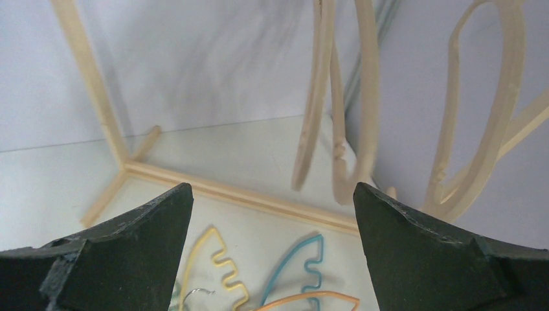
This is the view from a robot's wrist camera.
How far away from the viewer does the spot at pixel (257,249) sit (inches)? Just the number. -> 21.3
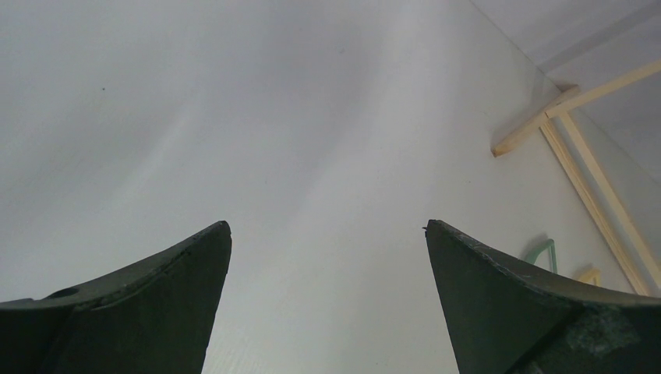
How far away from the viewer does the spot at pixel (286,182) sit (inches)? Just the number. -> 11.1
